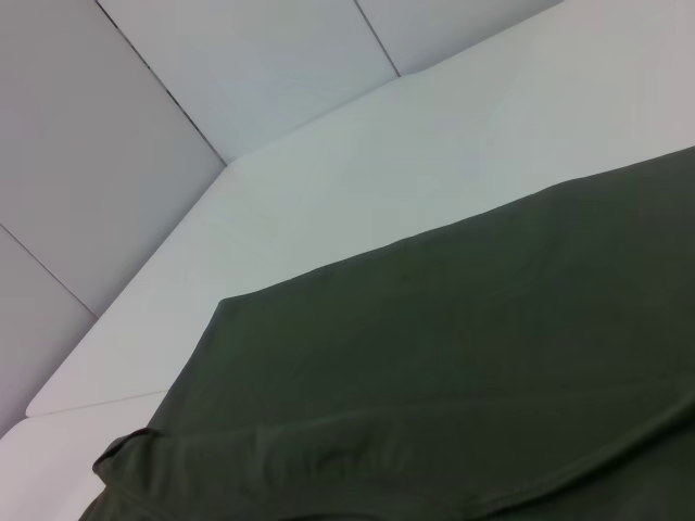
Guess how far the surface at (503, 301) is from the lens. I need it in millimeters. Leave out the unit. 433
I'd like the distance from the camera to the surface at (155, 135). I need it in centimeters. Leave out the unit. 108.8
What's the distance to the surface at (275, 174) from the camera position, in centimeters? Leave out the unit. 99.2
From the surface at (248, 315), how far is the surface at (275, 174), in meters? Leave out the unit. 0.383
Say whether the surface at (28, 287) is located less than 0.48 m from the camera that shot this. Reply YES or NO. NO
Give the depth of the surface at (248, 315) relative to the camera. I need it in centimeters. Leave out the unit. 65.7
